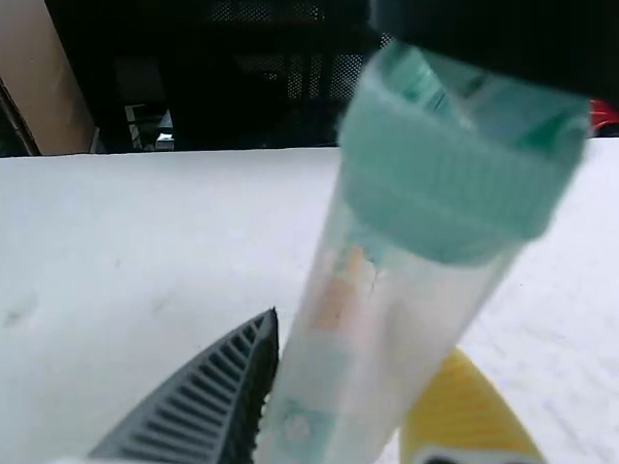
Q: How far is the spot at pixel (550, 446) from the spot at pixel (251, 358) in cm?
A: From the spot at pixel (550, 446) to the spot at pixel (251, 358) it is 21.5 centimeters.
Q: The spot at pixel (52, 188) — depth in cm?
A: The photo places the spot at pixel (52, 188) at a depth of 40.2 centimeters.
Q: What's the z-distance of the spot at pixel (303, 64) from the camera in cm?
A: The z-distance from the camera to the spot at pixel (303, 64) is 56.2 centimeters.
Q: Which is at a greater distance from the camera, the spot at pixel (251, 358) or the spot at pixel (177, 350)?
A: As for the spot at pixel (251, 358) and the spot at pixel (177, 350), the farther away is the spot at pixel (177, 350).
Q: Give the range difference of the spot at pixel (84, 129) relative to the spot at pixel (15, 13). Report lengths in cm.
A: Seen from the camera, the spot at pixel (84, 129) lies further off than the spot at pixel (15, 13) by about 29.2 centimeters.
